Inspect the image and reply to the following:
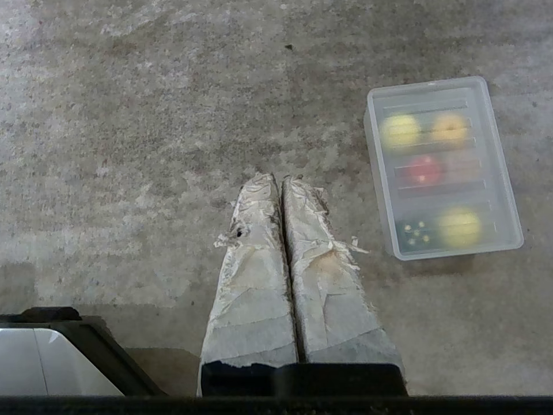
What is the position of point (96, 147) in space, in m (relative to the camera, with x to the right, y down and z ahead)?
(-0.335, -0.110, 0.668)

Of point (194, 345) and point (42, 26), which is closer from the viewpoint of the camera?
point (194, 345)

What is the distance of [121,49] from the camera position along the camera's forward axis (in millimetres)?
710

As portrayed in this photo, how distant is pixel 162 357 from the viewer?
0.60 meters

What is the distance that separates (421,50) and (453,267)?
1.309 feet

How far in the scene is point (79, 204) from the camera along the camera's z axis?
64.6 cm

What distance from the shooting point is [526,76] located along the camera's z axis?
70.7cm

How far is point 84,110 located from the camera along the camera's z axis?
68.3 centimetres

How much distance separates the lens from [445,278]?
0.63 metres

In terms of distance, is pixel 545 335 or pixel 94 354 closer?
pixel 94 354

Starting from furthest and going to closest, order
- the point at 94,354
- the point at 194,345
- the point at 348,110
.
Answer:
the point at 348,110 > the point at 194,345 > the point at 94,354

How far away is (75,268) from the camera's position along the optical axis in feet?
2.04

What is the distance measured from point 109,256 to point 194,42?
43.3 centimetres

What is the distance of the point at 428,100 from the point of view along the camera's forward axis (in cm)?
62.2

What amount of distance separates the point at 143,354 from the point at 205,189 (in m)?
0.29

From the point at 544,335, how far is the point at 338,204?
0.38 metres

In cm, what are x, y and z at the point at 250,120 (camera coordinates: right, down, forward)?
(-4.8, -15.8, 68.2)

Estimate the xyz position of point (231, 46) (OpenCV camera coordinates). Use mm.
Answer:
(-88, -309, 713)

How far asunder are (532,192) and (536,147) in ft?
0.27

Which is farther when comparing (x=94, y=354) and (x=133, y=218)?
(x=133, y=218)

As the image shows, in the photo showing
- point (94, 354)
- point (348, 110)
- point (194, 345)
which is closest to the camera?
point (94, 354)

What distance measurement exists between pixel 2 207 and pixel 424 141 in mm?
745

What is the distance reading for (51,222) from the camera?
63.9 centimetres
